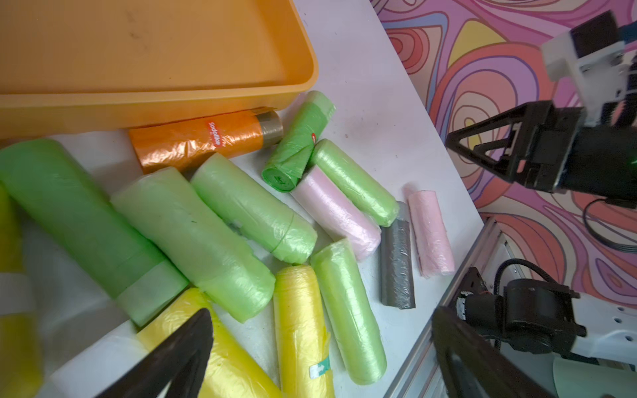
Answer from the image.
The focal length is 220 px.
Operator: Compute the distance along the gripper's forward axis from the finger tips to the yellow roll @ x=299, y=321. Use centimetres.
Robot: 7.8
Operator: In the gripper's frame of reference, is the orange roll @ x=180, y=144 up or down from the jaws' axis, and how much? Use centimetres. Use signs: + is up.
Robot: 3.5
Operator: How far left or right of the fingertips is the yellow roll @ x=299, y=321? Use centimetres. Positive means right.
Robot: -1.9
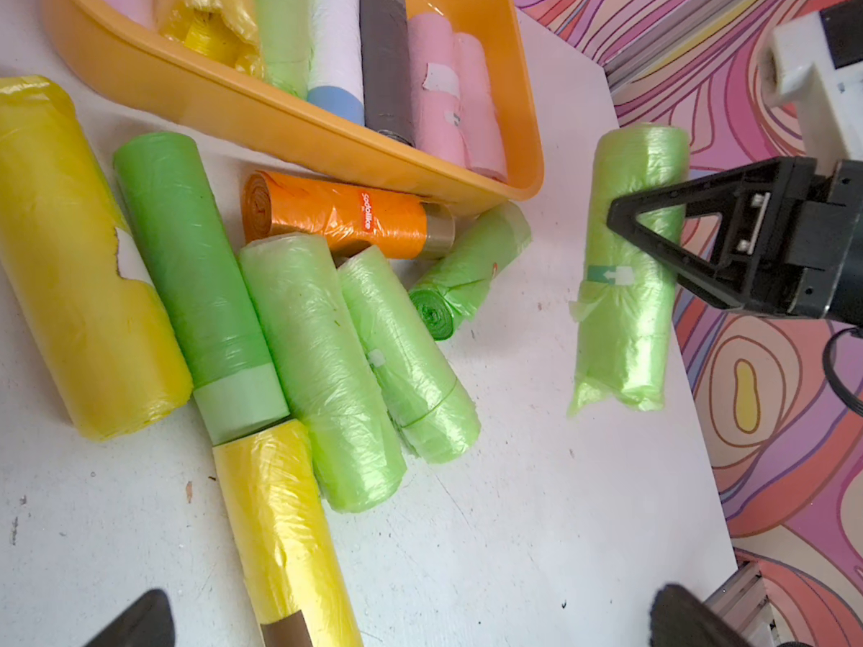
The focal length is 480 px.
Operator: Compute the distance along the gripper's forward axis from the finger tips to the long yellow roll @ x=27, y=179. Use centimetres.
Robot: 14.0
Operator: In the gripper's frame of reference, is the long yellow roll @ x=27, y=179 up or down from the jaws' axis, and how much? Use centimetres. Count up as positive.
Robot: 5.6
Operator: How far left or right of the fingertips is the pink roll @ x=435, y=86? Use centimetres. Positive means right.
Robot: 2.3
